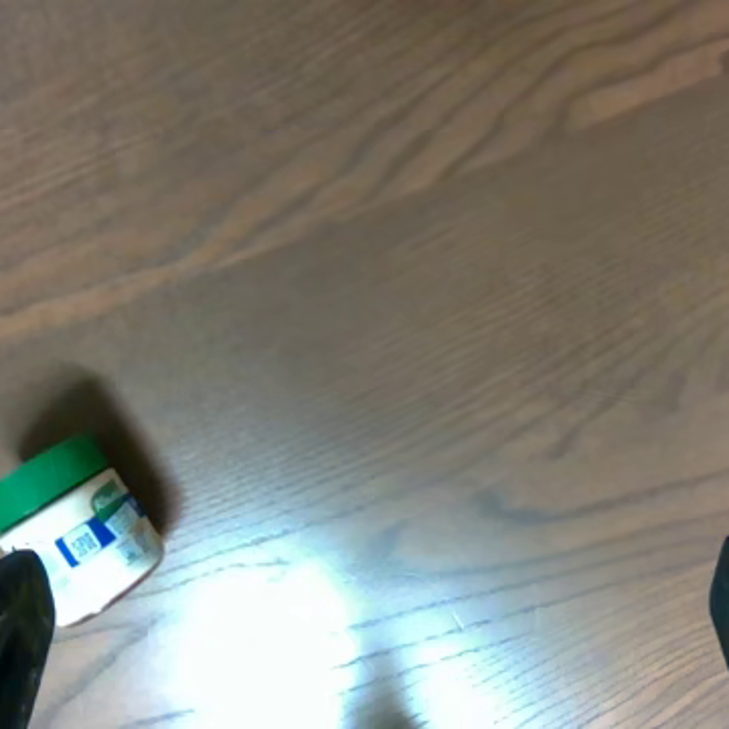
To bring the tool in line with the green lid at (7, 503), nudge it left.
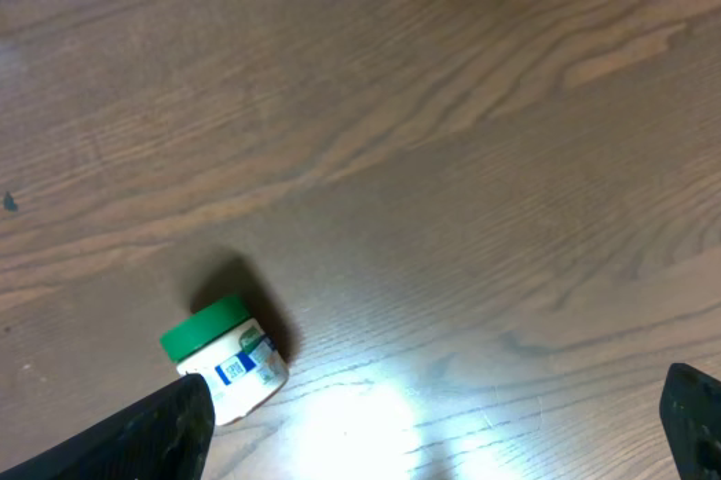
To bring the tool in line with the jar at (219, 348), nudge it left.
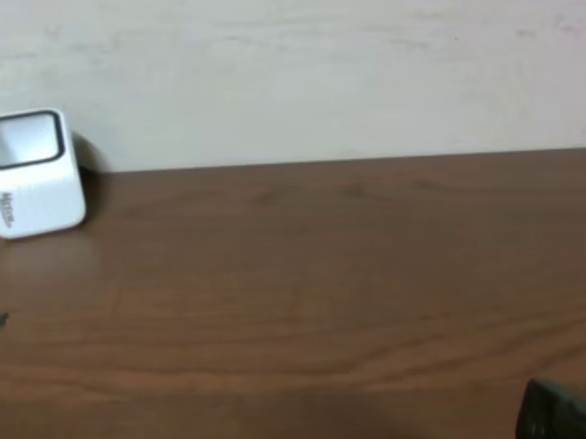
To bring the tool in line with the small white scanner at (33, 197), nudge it left.
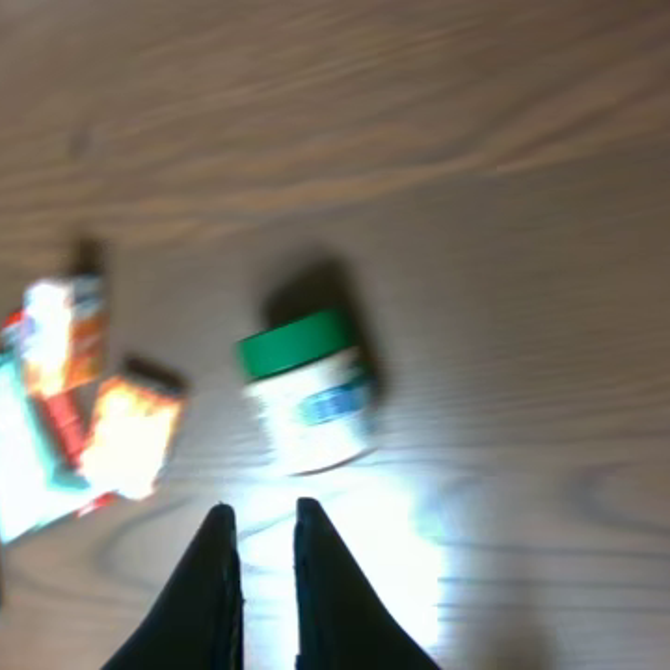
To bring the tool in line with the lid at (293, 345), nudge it right.
